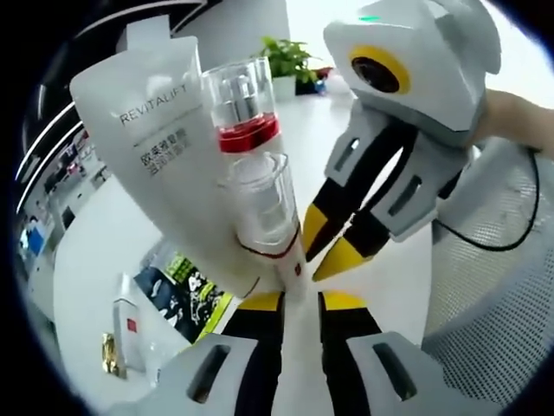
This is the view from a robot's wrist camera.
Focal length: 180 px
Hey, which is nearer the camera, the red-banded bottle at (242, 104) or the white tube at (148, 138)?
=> white tube
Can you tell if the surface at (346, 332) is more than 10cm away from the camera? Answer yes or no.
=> No
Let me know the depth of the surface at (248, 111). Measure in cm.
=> 8.6
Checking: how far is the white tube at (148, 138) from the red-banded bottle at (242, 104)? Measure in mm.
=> 54
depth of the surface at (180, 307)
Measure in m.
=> 0.142
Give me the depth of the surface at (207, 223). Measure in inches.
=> 3.0
